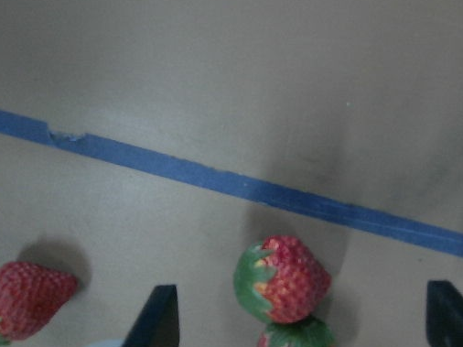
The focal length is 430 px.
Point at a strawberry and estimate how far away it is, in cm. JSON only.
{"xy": [21, 295], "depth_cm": 16.8}
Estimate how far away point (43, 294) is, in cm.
17.4
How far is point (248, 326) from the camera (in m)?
0.188
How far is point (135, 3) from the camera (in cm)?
15.5
